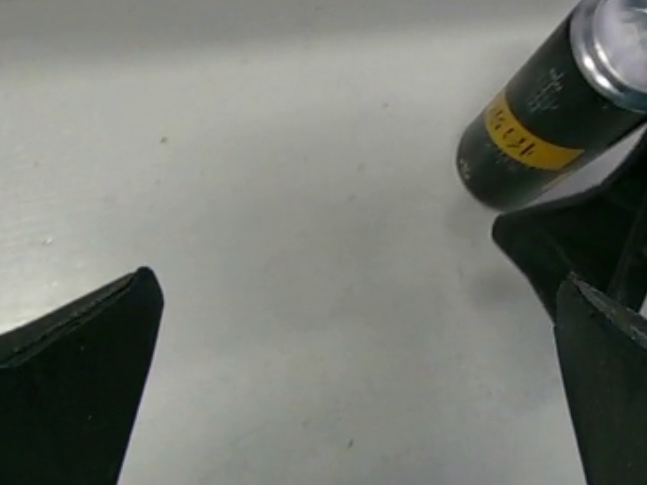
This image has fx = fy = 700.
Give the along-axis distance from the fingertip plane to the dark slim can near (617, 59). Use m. Approx. 0.132m.
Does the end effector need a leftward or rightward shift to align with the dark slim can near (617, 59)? Right.
